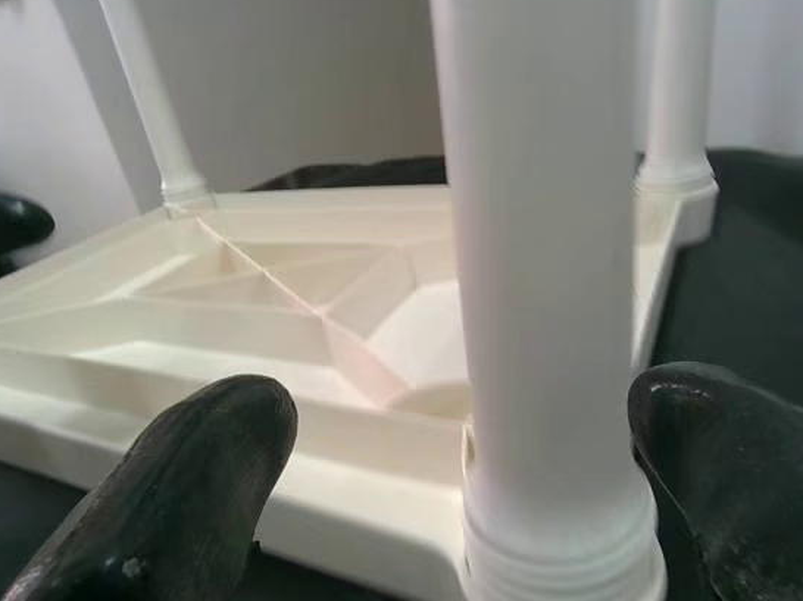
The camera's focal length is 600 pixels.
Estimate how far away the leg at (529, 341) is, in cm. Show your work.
Physical span ≈ 3.4 cm
Edge pixels: (465, 345), (629, 337)
Span in the image = √((629 - 465)² + (345 - 337)²) = 164 px
Depth = focal length × physical span / span in the image = 600 × 3.4 / 164 = 12.4 cm
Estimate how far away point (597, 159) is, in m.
0.108
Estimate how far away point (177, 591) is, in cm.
6.3
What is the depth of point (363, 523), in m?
0.185
